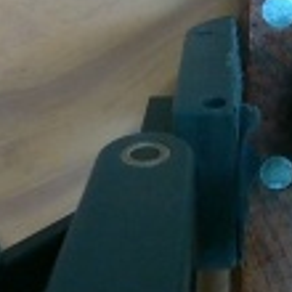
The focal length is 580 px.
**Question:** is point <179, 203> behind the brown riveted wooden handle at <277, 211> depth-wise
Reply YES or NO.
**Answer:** NO

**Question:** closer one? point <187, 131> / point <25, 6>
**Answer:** point <187, 131>

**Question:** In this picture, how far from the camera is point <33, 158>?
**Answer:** about 11.3 cm

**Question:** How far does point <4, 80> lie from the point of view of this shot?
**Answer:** about 10.8 cm

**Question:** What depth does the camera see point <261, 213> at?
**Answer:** about 9.6 cm

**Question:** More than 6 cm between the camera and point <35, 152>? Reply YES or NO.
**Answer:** YES

